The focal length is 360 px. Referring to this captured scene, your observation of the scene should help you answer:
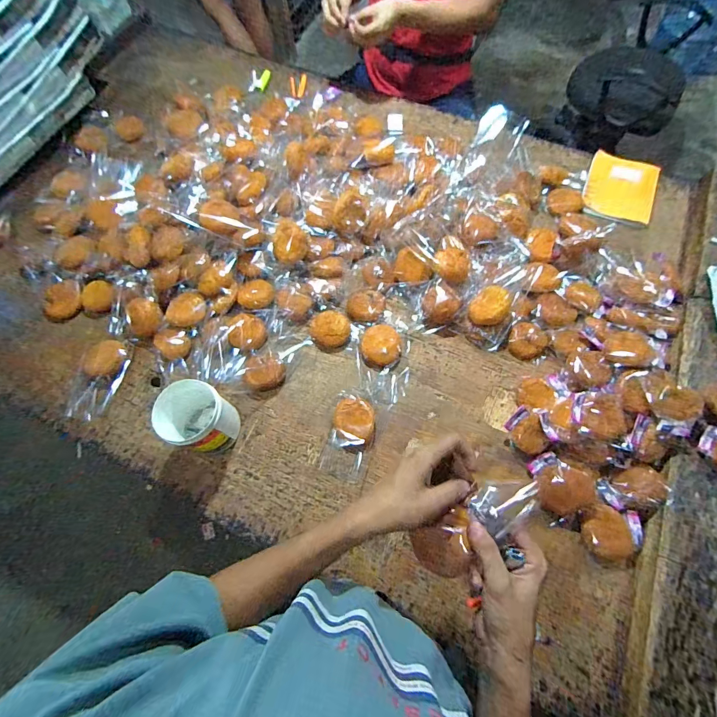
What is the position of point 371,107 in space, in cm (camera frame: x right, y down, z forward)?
(3.9, -75.5, 108.9)

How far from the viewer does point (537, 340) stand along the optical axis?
754 mm

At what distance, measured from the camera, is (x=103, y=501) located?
68.2 centimetres

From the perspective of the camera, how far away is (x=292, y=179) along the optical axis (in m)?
0.842

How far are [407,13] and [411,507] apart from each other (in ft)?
4.034

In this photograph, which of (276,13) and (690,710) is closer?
(690,710)

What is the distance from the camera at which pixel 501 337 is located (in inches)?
30.05

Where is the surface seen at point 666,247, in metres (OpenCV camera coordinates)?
(0.734, -0.264, 0.861)

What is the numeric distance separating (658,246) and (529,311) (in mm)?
376

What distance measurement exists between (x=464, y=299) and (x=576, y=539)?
0.486 meters

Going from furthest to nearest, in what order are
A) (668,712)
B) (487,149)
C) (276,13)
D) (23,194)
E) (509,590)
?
(276,13), (23,194), (487,149), (668,712), (509,590)

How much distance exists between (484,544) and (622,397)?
0.458 meters

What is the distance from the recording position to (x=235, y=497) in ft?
2.220

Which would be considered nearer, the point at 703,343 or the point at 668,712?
the point at 668,712

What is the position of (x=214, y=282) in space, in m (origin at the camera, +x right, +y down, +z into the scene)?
(-0.313, -0.164, 0.785)

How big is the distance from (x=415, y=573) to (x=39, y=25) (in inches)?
60.12

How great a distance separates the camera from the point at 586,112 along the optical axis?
5.475 ft

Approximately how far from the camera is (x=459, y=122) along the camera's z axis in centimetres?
107.1

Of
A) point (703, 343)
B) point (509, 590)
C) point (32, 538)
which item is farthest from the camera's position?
point (703, 343)

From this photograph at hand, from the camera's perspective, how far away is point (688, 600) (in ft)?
1.815

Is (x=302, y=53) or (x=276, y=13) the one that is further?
(x=302, y=53)

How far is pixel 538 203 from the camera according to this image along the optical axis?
92.8cm

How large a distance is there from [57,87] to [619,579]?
1.715m
